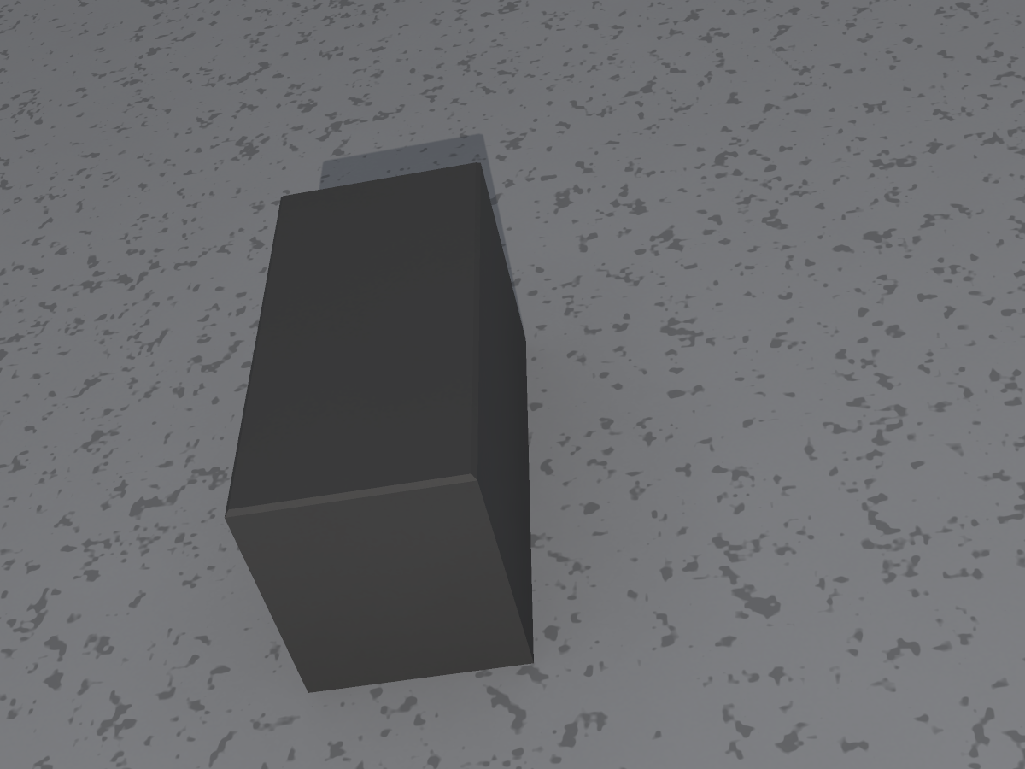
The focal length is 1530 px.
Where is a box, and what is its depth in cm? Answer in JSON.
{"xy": [389, 436], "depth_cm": 23.5}
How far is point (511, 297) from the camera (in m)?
0.302
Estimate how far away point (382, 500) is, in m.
0.228
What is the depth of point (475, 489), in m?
0.227
